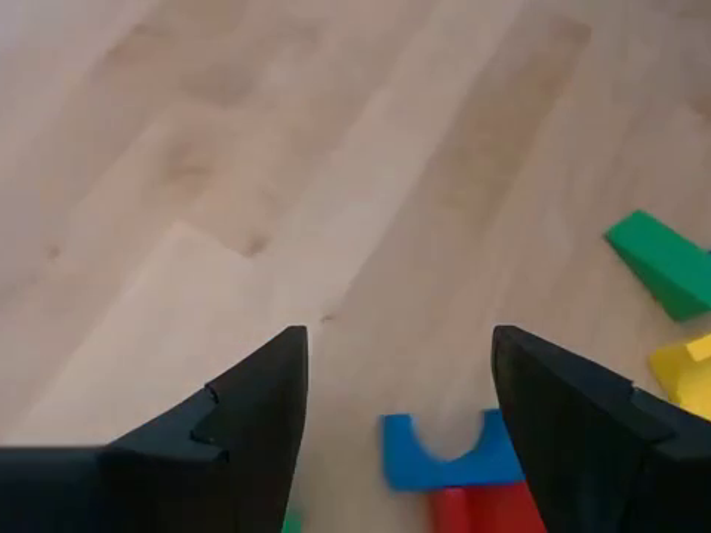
whats closer to the camera the spot at (169, 117) or the blue arch block at (445, 473)

Comparing how far the spot at (169, 117) and the blue arch block at (445, 473) are from the camera, the nearer is the blue arch block at (445, 473).

Give me the depth of the spot at (655, 96). (Unit: millimeters)

The estimated depth of the spot at (655, 96) from the camera is 303mm.

Find the distance between the spot at (655, 96) and the blue arch block at (445, 473). (Unit: millimeters)

Measured point to point, the spot at (655, 96) and the blue arch block at (445, 473) are 268mm apart.

